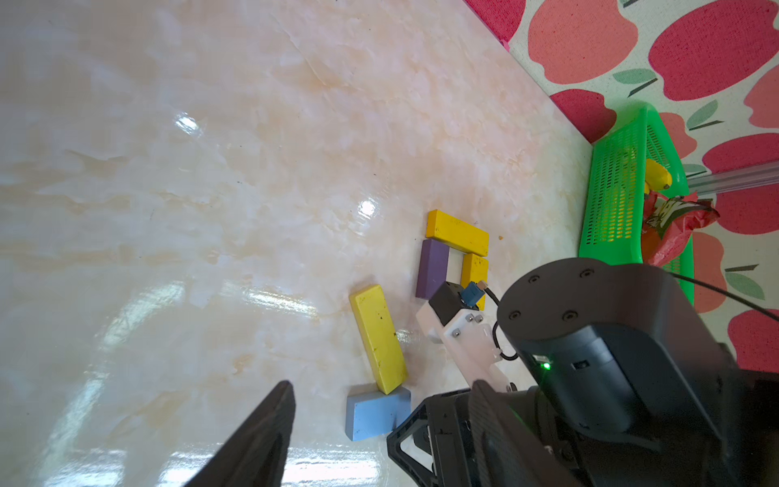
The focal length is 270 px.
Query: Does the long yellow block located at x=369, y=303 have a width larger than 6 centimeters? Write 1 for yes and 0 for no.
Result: 0
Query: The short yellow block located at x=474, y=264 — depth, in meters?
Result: Its depth is about 0.329 meters.
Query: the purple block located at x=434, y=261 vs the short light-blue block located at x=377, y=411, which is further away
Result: The purple block, it's more distant.
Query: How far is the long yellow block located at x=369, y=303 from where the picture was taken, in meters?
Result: The long yellow block located at x=369, y=303 sits about 0.246 meters away.
